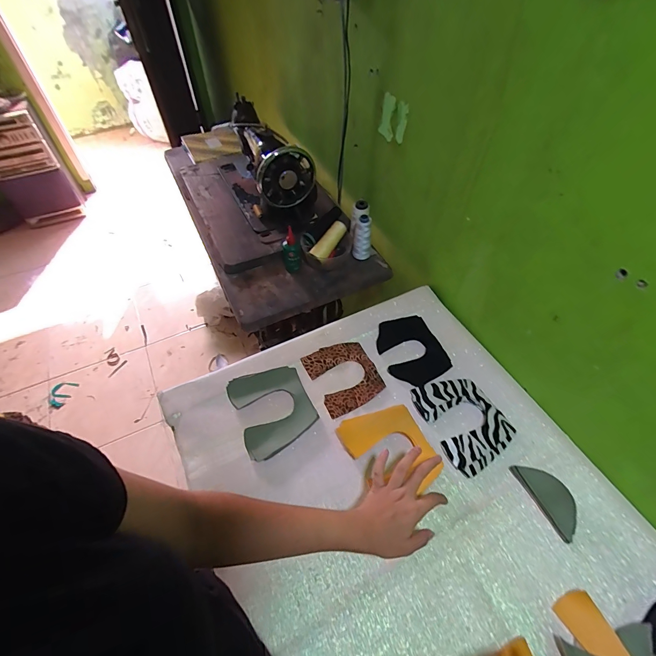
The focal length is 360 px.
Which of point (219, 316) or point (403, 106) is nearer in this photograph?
point (403, 106)

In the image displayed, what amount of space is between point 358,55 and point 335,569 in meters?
0.971

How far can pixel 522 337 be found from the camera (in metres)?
0.628

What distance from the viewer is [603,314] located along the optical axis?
48.8 centimetres

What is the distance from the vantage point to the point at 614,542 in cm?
52.2

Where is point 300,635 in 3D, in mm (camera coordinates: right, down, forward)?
(-35, 397, 459)

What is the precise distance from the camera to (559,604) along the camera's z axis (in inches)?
18.56

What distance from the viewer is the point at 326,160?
1093 millimetres

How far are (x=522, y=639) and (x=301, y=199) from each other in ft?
2.865

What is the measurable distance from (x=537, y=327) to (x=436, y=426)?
238 mm

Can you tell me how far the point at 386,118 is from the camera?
0.763 meters

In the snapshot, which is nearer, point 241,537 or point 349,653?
point 241,537

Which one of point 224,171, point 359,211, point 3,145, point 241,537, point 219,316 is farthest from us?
point 3,145

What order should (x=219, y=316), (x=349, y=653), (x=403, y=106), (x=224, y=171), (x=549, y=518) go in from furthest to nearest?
1. (x=219, y=316)
2. (x=224, y=171)
3. (x=403, y=106)
4. (x=549, y=518)
5. (x=349, y=653)

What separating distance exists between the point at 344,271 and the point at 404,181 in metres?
0.246

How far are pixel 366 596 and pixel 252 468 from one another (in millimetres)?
245

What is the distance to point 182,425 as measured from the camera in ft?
2.094

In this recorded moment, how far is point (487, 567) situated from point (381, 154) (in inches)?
32.70

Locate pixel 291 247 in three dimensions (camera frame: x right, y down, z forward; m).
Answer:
(-0.084, -0.187, 0.823)

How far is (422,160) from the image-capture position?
735mm

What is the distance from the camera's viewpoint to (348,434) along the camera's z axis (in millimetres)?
602

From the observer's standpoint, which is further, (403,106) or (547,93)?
(403,106)

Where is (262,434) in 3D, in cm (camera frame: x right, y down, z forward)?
(-11.2, 18.1, 60.8)
